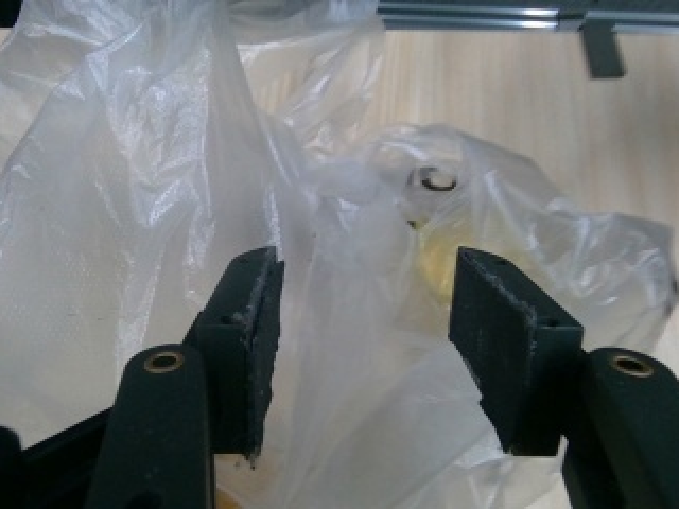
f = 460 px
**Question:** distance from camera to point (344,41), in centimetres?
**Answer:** 24.6 cm

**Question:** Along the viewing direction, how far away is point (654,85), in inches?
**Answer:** 11.7 in

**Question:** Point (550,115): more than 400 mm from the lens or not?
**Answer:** No

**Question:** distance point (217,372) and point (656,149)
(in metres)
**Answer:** 0.308 m

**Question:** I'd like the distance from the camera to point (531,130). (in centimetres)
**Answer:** 29.2 cm

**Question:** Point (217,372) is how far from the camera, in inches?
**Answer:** 2.8 in

